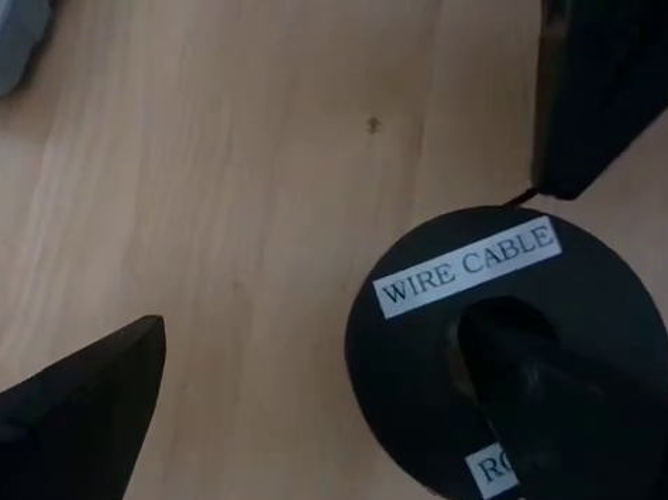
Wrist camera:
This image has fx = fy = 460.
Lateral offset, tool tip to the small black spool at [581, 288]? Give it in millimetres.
59 millimetres to the right or so.
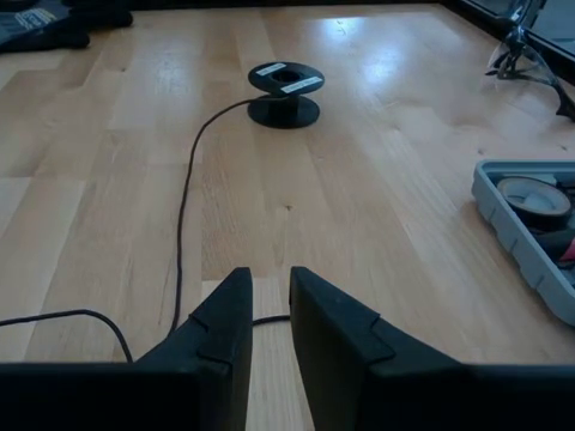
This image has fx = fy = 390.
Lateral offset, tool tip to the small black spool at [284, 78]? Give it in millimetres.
34 millimetres to the right or so.
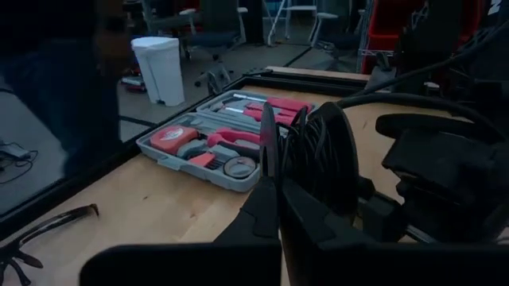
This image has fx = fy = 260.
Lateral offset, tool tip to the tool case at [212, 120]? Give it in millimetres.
85 millimetres to the left or so.
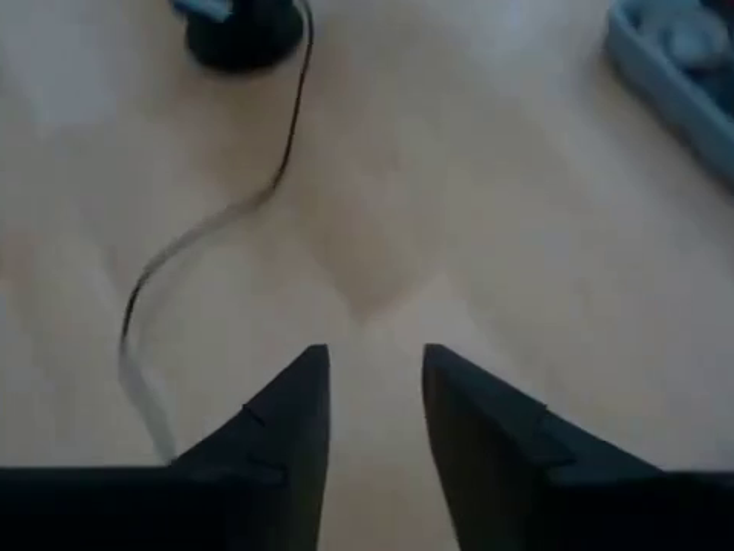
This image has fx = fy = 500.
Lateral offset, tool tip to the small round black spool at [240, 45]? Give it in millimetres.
58 millimetres to the left or so.
